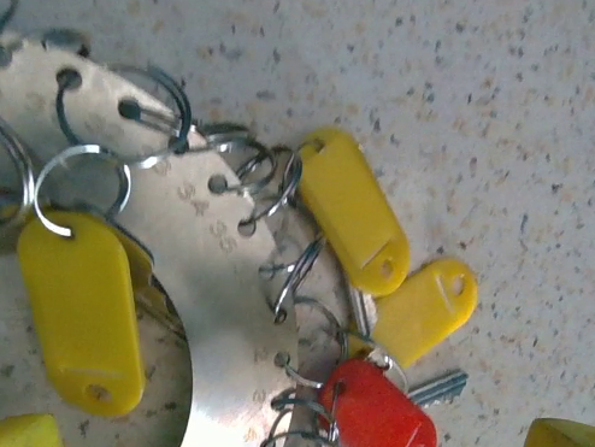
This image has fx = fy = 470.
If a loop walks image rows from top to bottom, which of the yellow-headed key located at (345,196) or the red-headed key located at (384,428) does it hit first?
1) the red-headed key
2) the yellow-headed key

2)

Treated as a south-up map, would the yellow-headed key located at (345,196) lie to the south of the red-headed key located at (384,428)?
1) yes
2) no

1)

